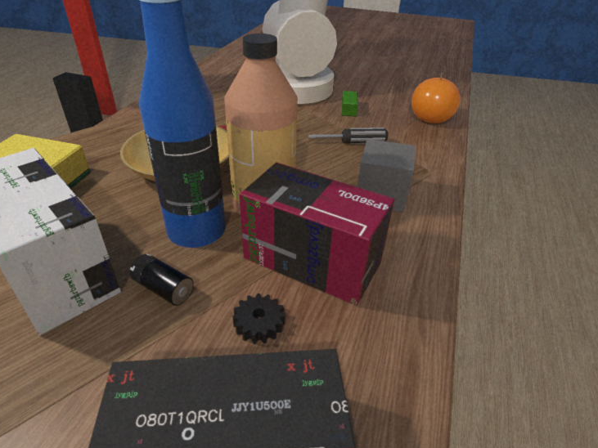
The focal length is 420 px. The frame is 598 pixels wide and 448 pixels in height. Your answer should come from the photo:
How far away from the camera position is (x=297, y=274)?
0.372 metres

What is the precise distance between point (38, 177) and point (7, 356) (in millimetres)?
141

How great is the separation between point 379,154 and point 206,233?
0.200 meters

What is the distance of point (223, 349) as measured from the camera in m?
0.321

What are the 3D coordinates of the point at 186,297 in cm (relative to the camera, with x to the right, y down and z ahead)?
(-9.6, 6.3, 35.4)

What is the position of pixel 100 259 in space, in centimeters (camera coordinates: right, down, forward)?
(-15.7, 2.8, 32.8)

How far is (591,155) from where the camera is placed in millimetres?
2235

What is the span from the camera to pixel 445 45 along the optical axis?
0.956m

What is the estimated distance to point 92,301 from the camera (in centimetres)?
34.2

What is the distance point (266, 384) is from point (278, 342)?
0.085 metres

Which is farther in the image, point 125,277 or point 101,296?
point 125,277

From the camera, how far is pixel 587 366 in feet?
4.102

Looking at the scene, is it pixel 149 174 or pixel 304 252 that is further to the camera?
pixel 149 174

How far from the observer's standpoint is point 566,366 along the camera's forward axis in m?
1.248

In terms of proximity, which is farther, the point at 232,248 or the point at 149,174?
the point at 149,174

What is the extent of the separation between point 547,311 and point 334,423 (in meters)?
1.436

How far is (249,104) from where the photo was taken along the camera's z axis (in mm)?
365
